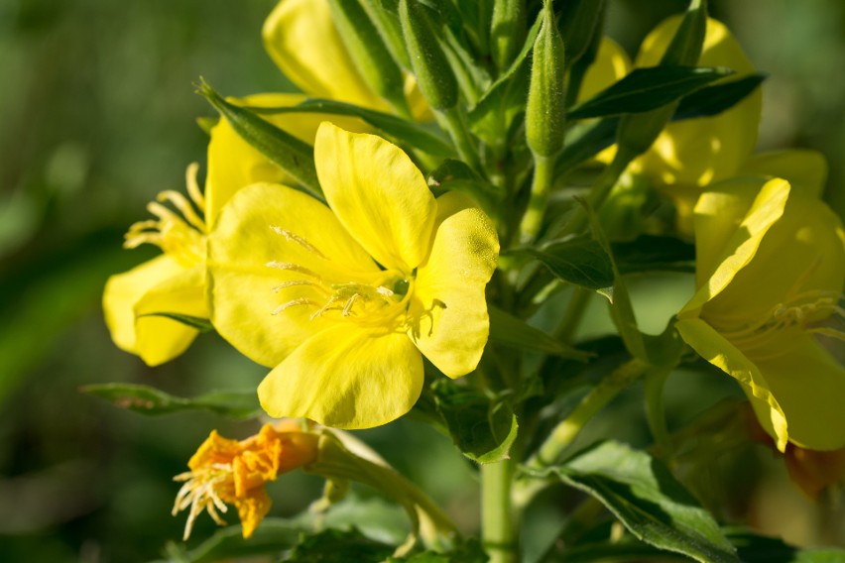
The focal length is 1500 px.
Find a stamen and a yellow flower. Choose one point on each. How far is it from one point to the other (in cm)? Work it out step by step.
Stamen: at (298, 241), depth ~ 23.0 cm
Yellow flower: at (351, 282), depth ~ 23.4 cm
Gap in the image plane ~ 1.0 cm
Depth gap = 23.4 - 23.0 = 0.4 cm
Straight-line distance = sqrt(gap in the image plane**2 + depth gap**2) = sqrt(1.0**2 + 0.4**2) = 1.1 cm
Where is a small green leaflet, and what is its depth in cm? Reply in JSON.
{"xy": [375, 120], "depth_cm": 24.3}
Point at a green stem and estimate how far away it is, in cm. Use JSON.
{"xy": [585, 413], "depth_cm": 25.1}
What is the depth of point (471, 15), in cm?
24.1
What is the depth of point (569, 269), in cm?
22.3
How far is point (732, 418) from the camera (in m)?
0.265
